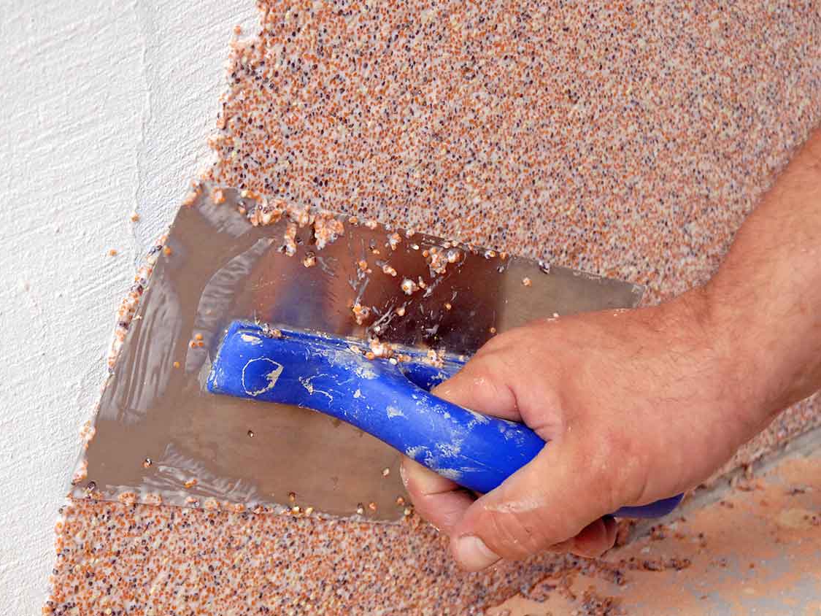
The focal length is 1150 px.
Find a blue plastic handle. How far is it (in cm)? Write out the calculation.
Position in the image: (381, 403)
Endpoints: (223, 344), (667, 511)
Apparent size = sqrt((667 - 223)^2 + (511 - 344)^2) = 474 px
Physical size: about 20.6 cm
Distance from the camera = focal length * physical size / apparent size = 1150 * 20.6 / 474 = 50.0 cm
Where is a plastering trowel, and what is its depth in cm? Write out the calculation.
Position in the image: (310, 353)
Endpoints: (104, 393), (638, 297)
Apparent size = sqrt((638 - 104)^2 + (393 - 297)^2) = 543 px
Physical size: about 24.3 cm
Distance from the camera = focal length * physical size / apparent size = 1150 * 24.3 / 543 = 51.5 cm
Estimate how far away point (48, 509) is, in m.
0.487
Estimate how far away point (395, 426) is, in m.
0.494
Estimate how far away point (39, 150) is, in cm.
45.3
